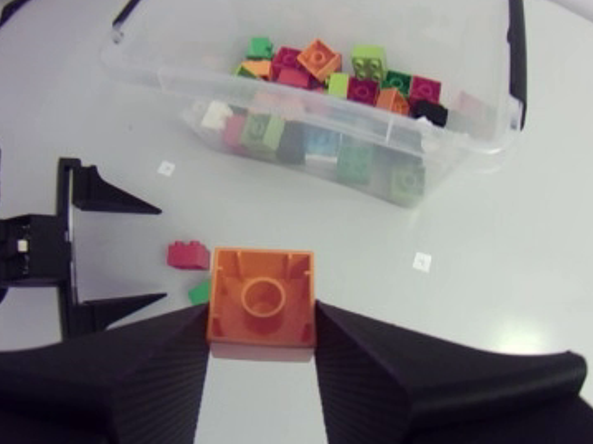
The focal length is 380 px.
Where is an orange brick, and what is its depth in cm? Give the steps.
Pixel: (260, 312)
Opposite edges: (212, 295), (313, 300)
Apparent size = sqrt((313 - 212)**2 + (300 - 295)**2) = 101 px
Actual size ~ 2.8 cm
Distance = focal length * actual size / apparent size = 380 * 2.8 / 101 = 10.5 cm
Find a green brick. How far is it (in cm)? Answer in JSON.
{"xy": [367, 53], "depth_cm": 33.6}
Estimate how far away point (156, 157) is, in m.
0.413
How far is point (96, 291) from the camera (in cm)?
37.8
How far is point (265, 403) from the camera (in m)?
0.311
